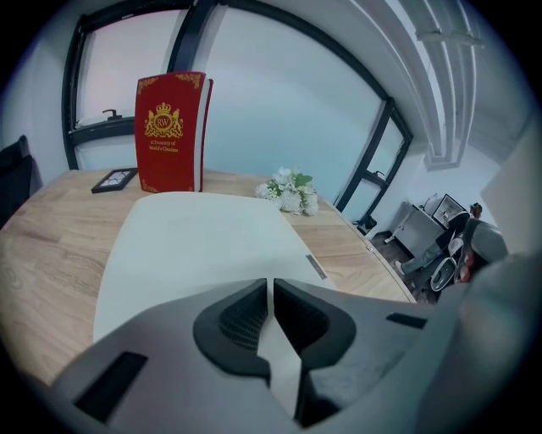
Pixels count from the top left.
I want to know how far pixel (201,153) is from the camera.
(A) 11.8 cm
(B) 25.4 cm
(B) 25.4 cm
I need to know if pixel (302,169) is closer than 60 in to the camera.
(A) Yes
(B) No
(A) Yes
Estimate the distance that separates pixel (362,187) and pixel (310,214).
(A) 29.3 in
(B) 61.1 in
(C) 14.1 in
(B) 61.1 in
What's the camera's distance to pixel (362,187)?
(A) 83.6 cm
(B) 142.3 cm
(B) 142.3 cm
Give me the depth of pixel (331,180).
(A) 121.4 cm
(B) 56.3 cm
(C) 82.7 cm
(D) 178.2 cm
(A) 121.4 cm
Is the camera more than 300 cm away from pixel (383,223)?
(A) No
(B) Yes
(A) No
